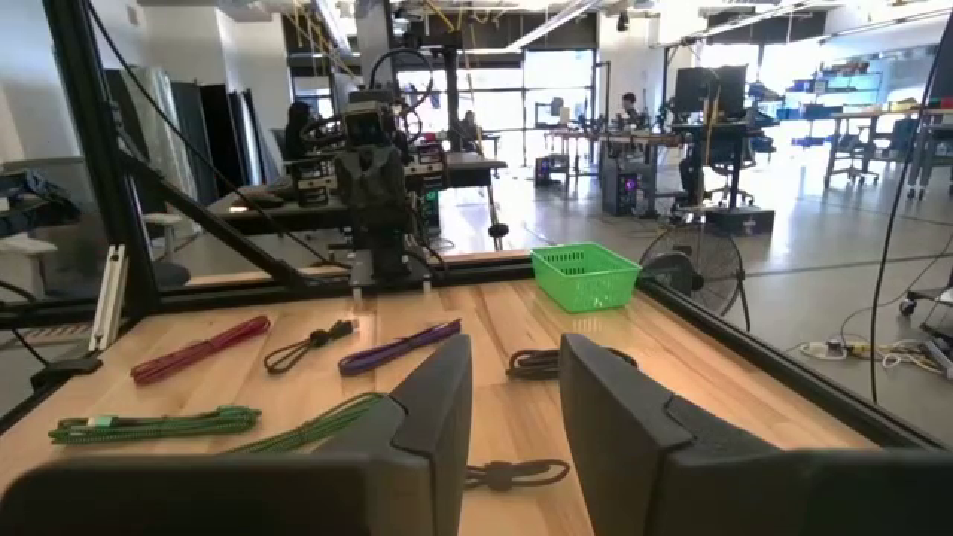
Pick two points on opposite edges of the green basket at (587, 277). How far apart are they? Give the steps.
Real size: about 15.4 cm
Opposite edges: (537, 282), (641, 270)
Size in pixels = sqrt((641 - 537)^2 + (282 - 270)^2) = 105 px
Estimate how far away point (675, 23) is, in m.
4.879
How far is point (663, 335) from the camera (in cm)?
57.3
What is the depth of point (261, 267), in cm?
71.7
